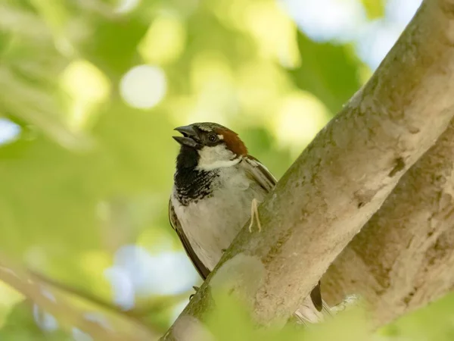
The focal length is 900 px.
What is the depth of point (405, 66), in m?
0.35
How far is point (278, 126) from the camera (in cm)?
60.9
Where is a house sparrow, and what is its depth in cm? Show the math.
Position in the image: (219, 196)
Edges: (188, 125), (302, 319)
Size in the image = sqrt((302 - 188)**2 + (319 - 125)**2) = 225 px
Real size ~ 12.5 cm
Depth = focal length * real size / size in the image = 900 * 12.5 / 225 = 50.0 cm
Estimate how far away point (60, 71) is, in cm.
52.3
